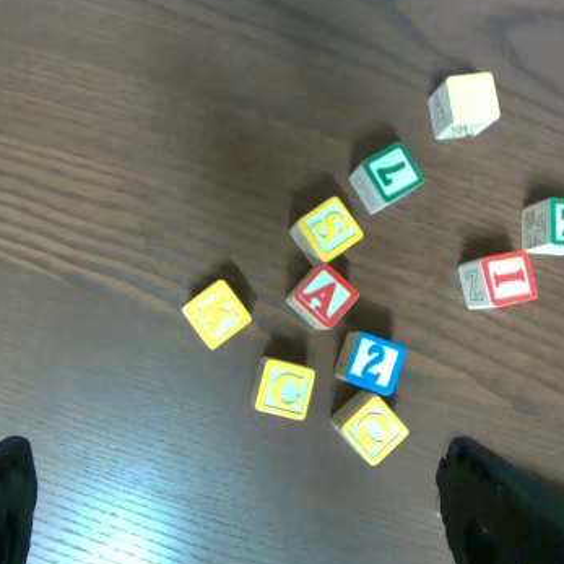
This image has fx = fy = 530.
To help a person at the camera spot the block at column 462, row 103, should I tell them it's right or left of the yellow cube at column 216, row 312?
right

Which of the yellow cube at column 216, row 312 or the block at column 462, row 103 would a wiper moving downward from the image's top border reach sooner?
the block

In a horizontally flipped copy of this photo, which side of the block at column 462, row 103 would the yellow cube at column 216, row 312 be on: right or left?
right

